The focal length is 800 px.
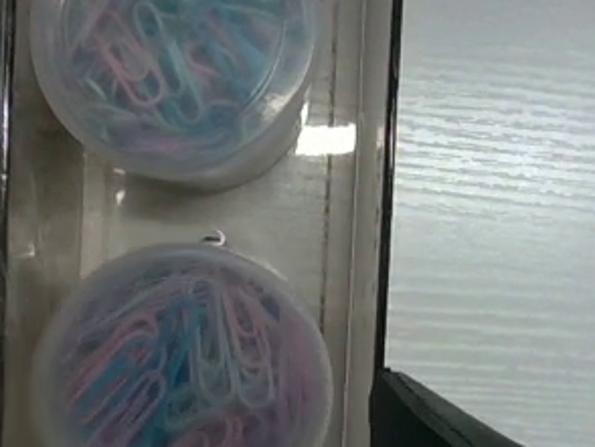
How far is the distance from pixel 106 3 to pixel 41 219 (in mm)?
67

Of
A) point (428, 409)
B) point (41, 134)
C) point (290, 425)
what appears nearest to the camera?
point (428, 409)

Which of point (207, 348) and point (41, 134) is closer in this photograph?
point (207, 348)

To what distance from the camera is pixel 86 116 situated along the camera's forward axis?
164 mm

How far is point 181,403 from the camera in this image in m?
0.163

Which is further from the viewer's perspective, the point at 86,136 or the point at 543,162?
the point at 543,162

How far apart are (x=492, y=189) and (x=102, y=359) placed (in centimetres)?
11.0

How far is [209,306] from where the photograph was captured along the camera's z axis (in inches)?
6.49

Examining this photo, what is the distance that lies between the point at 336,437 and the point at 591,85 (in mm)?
111

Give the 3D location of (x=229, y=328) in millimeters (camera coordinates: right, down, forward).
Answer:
(-14, 22, 164)

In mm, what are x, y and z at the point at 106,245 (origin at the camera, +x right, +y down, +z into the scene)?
(-51, 6, 208)

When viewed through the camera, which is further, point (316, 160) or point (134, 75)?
point (316, 160)

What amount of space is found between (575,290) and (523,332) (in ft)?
0.056

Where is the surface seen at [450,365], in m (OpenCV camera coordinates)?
(0.039, 0.037, 0.212)

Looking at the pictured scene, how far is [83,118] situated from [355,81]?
0.258ft

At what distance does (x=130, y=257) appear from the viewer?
166 mm

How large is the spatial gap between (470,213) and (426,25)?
5.0 centimetres

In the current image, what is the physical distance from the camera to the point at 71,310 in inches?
6.46

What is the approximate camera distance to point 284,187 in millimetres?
212

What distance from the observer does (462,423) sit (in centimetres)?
11.7

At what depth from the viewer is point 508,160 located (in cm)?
21.6

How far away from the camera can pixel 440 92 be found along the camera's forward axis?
0.707 ft

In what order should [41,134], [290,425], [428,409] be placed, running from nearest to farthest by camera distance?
[428,409]
[290,425]
[41,134]
